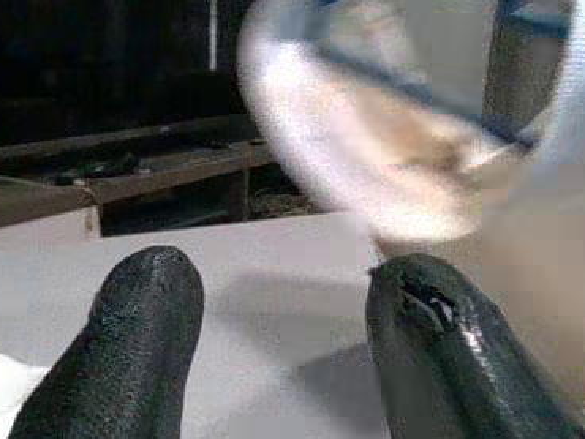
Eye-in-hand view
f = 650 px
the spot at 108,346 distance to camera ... 7.0 centimetres
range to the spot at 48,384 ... 6.7 centimetres
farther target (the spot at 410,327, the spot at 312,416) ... the spot at 312,416
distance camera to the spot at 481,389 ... 6.7 centimetres
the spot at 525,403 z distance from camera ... 6.6 centimetres
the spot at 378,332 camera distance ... 9.7 centimetres
